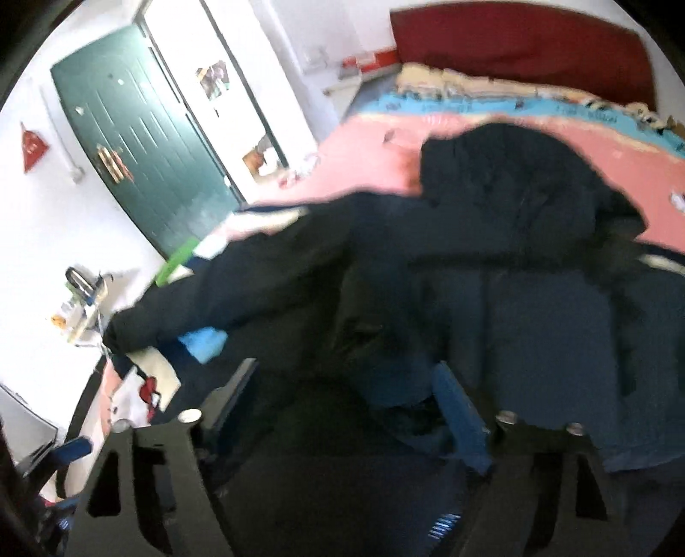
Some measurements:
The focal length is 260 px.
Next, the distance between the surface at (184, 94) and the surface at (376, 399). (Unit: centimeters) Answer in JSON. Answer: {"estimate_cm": 218.2}
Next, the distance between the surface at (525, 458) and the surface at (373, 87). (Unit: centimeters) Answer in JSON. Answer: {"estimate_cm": 146.3}
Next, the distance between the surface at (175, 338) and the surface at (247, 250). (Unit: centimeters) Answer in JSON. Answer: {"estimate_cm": 17.2}
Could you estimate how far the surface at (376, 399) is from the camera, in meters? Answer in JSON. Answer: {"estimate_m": 0.175}
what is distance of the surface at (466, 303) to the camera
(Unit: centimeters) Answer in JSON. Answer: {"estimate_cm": 21.5}
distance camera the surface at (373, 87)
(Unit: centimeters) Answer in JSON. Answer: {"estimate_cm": 103.6}
